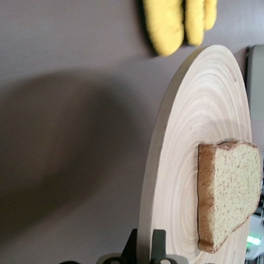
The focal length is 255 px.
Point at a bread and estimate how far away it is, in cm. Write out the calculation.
Pixel: (233, 195)
Opposite edges: (229, 140), (229, 234)
Size in pixels = 234 - 140 = 94 px
True size ≈ 10.6 cm
Distance = focal length × true size / size in pixels = 255 × 10.6 / 94 = 28.8 cm
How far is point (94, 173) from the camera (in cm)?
26.1
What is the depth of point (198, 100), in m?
0.224
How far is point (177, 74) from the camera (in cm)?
17.3
